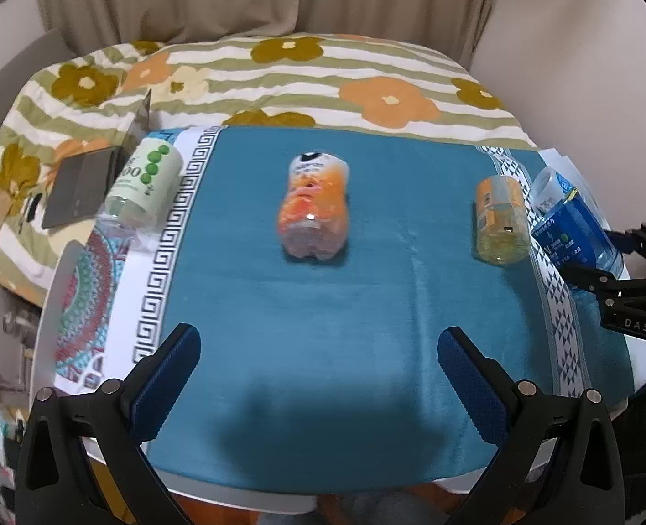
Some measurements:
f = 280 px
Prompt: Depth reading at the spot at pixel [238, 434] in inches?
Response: It's about 7.2 inches away.

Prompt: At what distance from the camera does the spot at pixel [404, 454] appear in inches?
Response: 7.1 inches.

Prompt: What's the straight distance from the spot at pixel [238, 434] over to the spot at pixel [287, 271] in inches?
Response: ~5.8 inches

